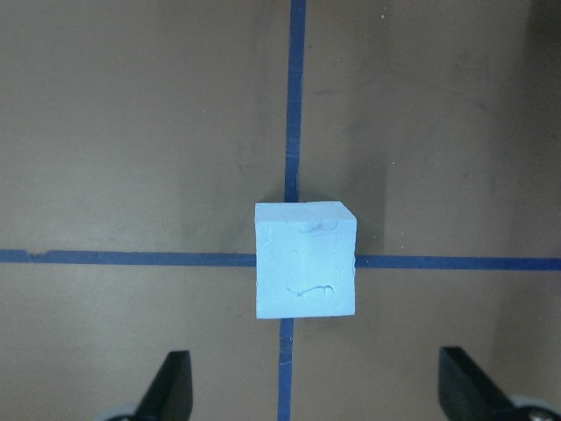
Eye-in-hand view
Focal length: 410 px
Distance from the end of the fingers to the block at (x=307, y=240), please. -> About 86 millimetres straight-line.
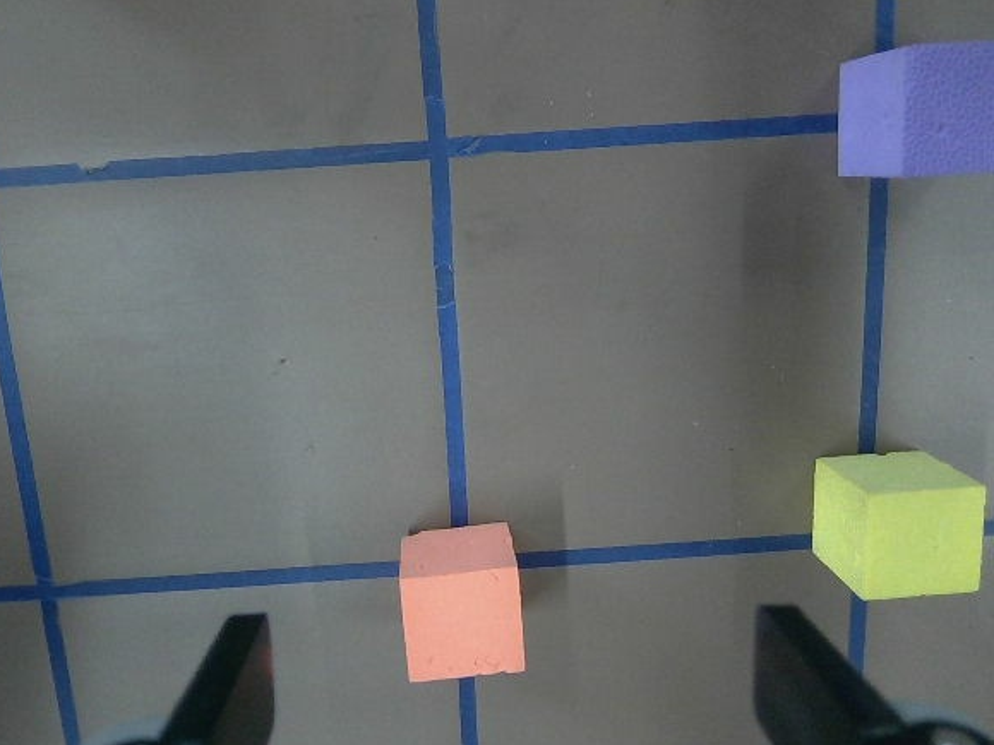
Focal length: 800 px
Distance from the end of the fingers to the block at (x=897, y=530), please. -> About 328 millimetres straight-line.
